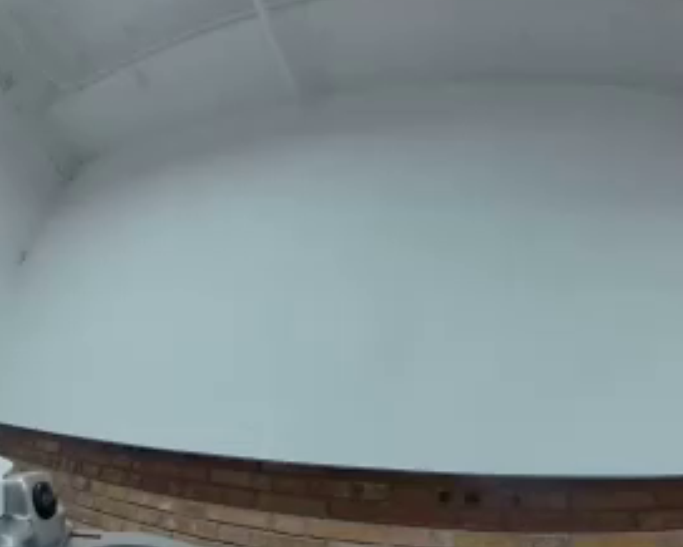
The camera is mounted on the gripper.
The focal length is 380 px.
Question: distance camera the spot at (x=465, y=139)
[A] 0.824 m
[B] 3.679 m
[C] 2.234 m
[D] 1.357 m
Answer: D

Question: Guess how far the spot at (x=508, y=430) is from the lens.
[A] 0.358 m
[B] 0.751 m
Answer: B

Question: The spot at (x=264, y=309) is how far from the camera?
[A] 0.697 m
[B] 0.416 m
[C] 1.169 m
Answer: C

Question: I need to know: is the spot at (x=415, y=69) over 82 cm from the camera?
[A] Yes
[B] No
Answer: A

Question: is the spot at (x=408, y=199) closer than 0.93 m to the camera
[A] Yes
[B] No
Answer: B

